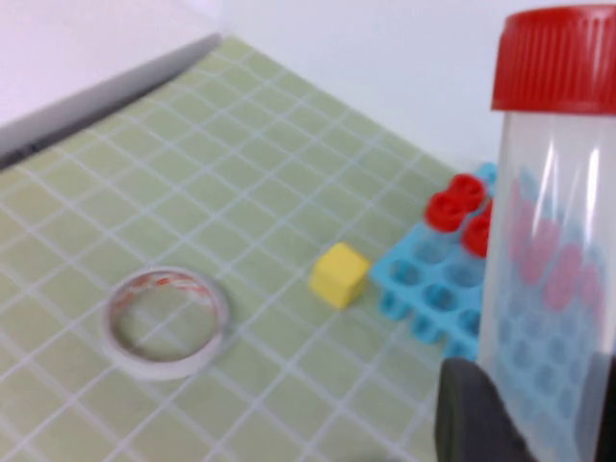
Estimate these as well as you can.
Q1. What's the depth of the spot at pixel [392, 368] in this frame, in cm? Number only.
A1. 47.8

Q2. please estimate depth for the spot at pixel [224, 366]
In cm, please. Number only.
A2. 45.4

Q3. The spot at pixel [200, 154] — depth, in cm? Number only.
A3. 60.6

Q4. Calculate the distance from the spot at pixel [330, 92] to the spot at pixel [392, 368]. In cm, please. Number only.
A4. 37.2

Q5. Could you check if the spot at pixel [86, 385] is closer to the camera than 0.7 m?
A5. yes

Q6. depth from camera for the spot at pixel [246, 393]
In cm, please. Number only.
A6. 44.2

